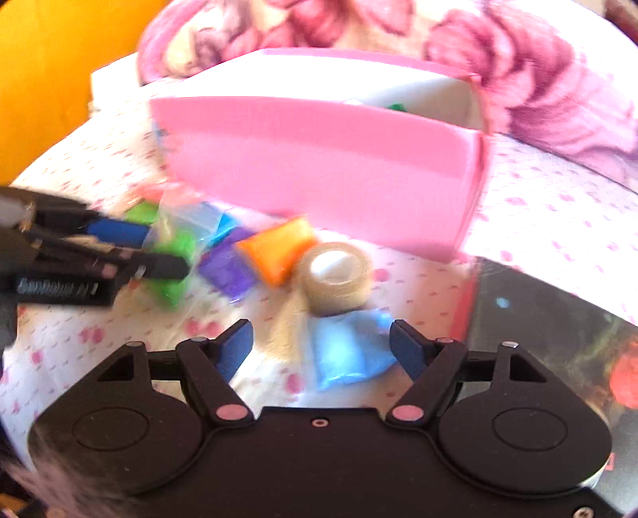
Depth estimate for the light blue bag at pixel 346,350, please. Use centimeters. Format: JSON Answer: {"estimate_cm": 15.2}
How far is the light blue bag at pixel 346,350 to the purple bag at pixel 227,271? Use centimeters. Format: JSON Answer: {"estimate_cm": 10.4}
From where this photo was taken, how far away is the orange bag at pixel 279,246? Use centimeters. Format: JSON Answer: {"estimate_cm": 20.4}
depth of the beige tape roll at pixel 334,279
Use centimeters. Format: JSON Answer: {"estimate_cm": 17.9}
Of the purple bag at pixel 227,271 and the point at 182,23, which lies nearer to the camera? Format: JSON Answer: {"estimate": "purple bag at pixel 227,271"}
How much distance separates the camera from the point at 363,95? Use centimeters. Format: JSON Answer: {"estimate_cm": 33.1}
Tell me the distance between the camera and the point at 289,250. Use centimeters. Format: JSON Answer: {"estimate_cm": 20.4}
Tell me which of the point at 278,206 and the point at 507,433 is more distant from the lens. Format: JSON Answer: {"estimate": "point at 278,206"}
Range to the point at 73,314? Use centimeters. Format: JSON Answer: {"estimate_cm": 17.8}
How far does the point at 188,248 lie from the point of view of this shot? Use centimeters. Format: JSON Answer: {"estimate_cm": 19.6}
